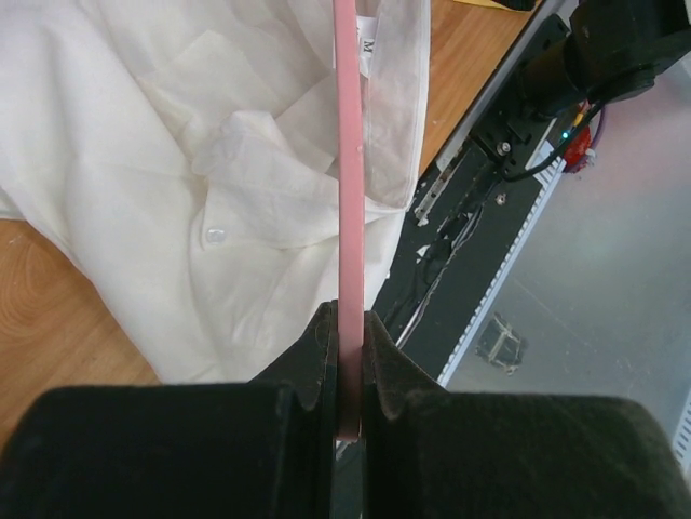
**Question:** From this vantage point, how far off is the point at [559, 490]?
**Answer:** Roughly 29 millimeters.

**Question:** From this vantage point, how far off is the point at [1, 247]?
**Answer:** Roughly 259 millimeters.

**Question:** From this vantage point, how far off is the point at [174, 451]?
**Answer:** Roughly 31 millimeters.

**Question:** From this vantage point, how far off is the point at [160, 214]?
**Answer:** Roughly 252 millimeters.

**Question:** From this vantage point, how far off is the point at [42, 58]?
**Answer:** Roughly 228 millimeters.

